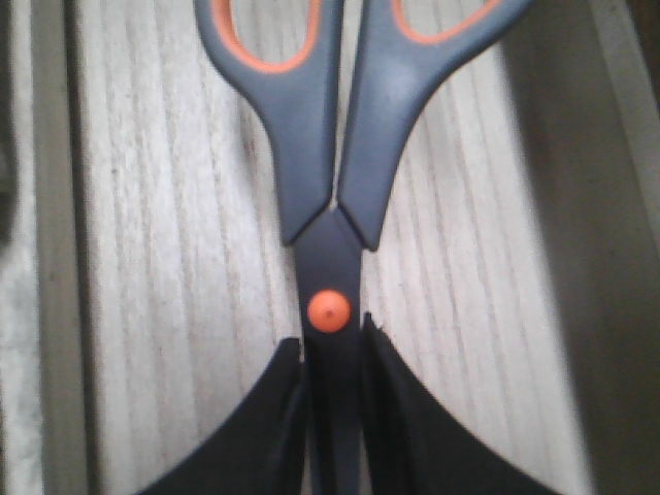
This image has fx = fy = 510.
[INFO] sensor-to-point at [218, 440] distance (millimetres): 74
[INFO] farther from camera (the point at [189, 71] vs the point at [307, 481]): point at [189, 71]
[INFO] viewer distance to the point at [285, 444] (millimetres): 74
[INFO] depth reading for the point at [565, 469] (millimetres): 179
[INFO] true distance the point at [189, 71] to the point at [452, 453] (millimetres): 147
[INFO] 3D dist the point at [285, 444] to the point at [565, 469] (millimetres): 148
[INFO] the point at [452, 453] vs the point at [630, 161] farther: point at [630, 161]
